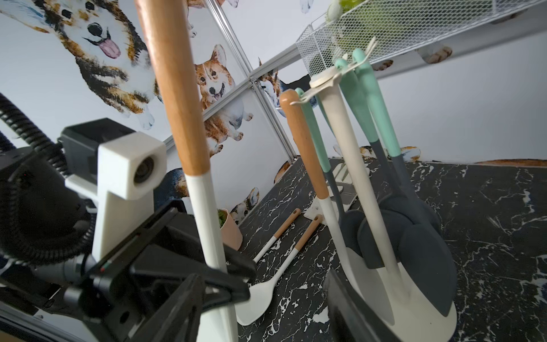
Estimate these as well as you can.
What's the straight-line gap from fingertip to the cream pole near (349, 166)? Around 17.3 centimetres to the cream pole near (349, 166).
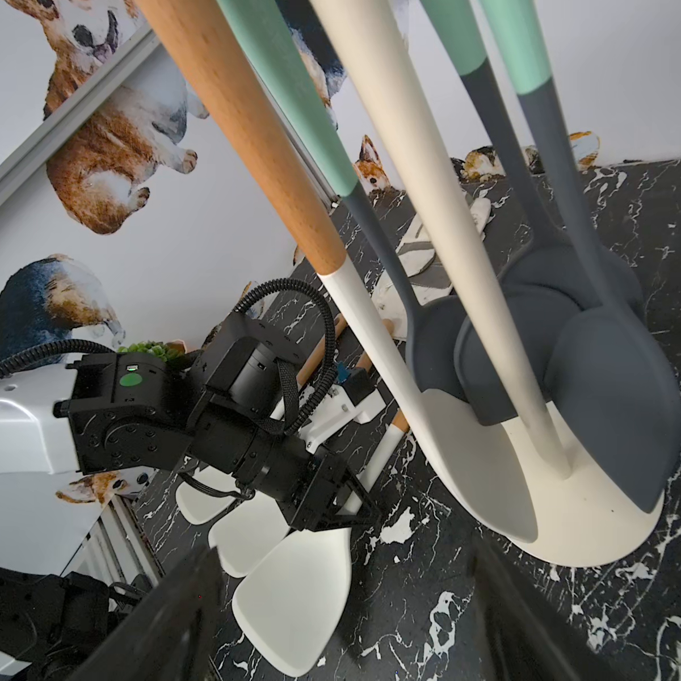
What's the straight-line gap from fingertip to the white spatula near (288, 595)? Around 32.4 centimetres to the white spatula near (288, 595).
